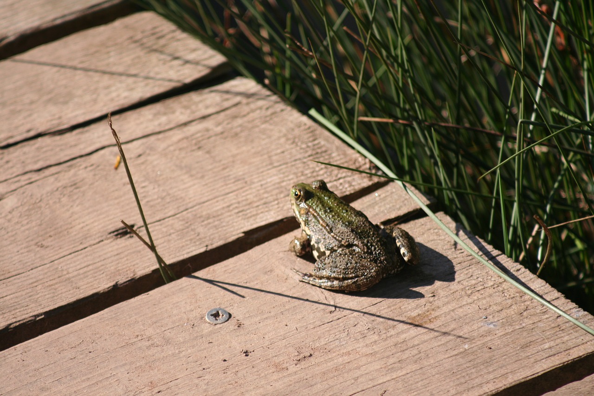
the frog @ (345, 242) real width (cm) = 4.2
camera range to the frog @ (345, 242) (cm) = 33.7
